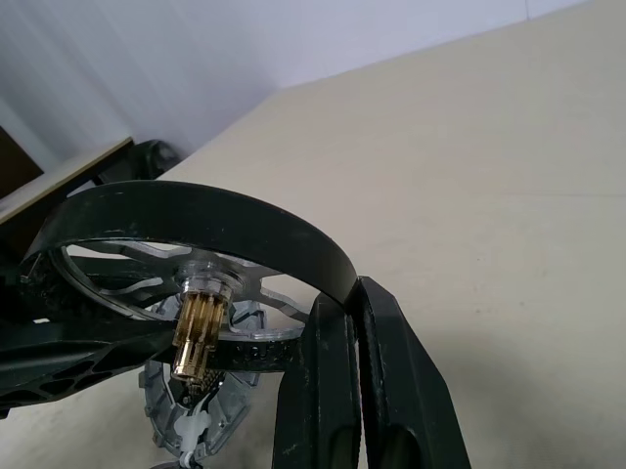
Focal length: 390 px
Operator: the spoked rotor near (x=187, y=255) or pixel (x=491, y=365) nearer to camera
Robot: The spoked rotor near (x=187, y=255)
Operator: Give the depth of pixel (x=242, y=412) relative to the camera.
Robot: 16.5 cm
Operator: Work out whether pixel (x=224, y=270) or pixel (x=609, y=431) is the more distant one.
Robot: Pixel (x=609, y=431)
Operator: Camera-to-pixel (x=280, y=248) range?
Robot: 7.3 cm
Operator: distance camera pixel (x=26, y=262)
Robot: 9.1 cm
Operator: How far does the camera sit from pixel (x=29, y=255)?
Robot: 8.7 cm
Operator: In three-dimensional space, how far apart are the spoked rotor near (x=187, y=255) and pixel (x=280, y=248)?
Robot: 3.3 cm
